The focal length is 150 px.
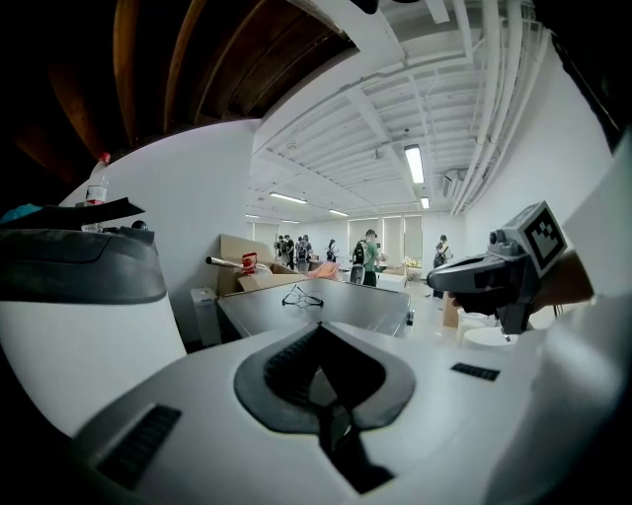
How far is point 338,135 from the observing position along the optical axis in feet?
5.738

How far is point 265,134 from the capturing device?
142.6cm

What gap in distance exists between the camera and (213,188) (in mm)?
1148

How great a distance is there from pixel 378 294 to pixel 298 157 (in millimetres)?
2624

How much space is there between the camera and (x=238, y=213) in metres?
1.398

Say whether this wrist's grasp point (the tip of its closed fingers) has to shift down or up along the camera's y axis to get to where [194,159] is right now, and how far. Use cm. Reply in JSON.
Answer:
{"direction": "up", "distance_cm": 86.4}

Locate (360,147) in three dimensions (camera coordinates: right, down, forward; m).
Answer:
(0.701, -1.642, 1.965)

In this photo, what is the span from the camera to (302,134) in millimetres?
1734

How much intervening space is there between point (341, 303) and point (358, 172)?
3.073 metres

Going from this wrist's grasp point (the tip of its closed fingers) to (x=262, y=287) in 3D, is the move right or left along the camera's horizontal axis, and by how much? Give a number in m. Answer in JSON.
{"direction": "left", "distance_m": 0.294}

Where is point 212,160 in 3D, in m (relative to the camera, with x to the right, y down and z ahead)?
(-0.953, -0.858, 1.073)

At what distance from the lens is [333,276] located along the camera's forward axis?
370.4 cm

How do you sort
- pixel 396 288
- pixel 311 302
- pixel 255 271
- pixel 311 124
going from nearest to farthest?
pixel 311 302 → pixel 255 271 → pixel 311 124 → pixel 396 288

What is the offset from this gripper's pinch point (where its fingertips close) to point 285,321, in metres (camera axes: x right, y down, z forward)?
(-0.089, 0.133, 0.267)

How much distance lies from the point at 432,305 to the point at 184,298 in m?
4.166

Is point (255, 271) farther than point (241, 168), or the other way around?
point (241, 168)

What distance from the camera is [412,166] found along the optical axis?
1750 millimetres

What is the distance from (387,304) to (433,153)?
2.728 m

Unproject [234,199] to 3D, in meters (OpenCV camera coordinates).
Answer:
(-0.820, -0.536, 1.339)

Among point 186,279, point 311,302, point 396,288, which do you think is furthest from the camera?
point 396,288

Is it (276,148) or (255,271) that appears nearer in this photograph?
(255,271)

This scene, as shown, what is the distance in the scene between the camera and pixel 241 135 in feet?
4.063

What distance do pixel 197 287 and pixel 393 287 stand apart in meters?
3.389

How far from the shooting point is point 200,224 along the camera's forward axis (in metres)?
1.109

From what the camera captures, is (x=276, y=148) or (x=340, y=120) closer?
(x=340, y=120)

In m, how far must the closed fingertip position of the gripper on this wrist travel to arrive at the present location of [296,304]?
0.407

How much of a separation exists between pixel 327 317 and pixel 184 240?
1325mm
